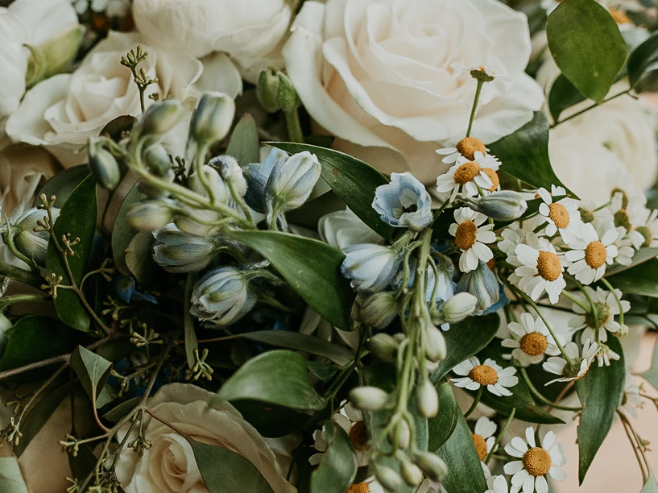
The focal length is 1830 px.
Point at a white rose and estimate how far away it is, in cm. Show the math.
Position in the image: (409, 67)
Edges: (284, 58), (540, 87)
Size in the image = √((540 − 284)² + (87 − 58)²) = 258 px
Actual size ≈ 7.3 cm
Distance = focal length × actual size ÷ size in the image = 1830 × 7.3 ÷ 258 = 51.8 cm
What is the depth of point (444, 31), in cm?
52.5
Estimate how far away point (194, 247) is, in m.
0.47
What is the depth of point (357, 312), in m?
0.48
